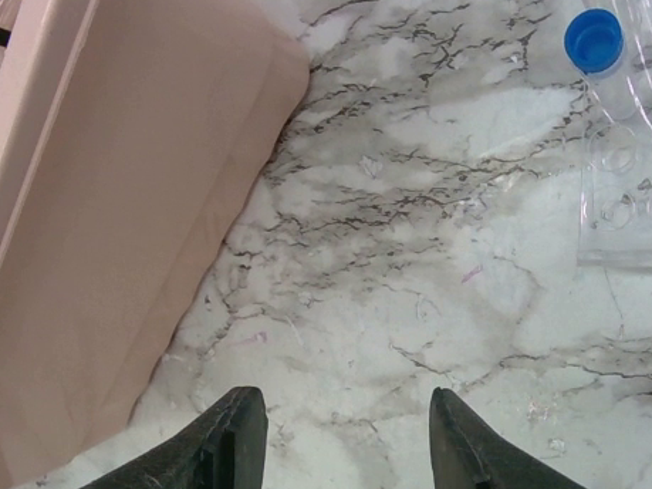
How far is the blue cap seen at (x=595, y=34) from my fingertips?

4.2 inches

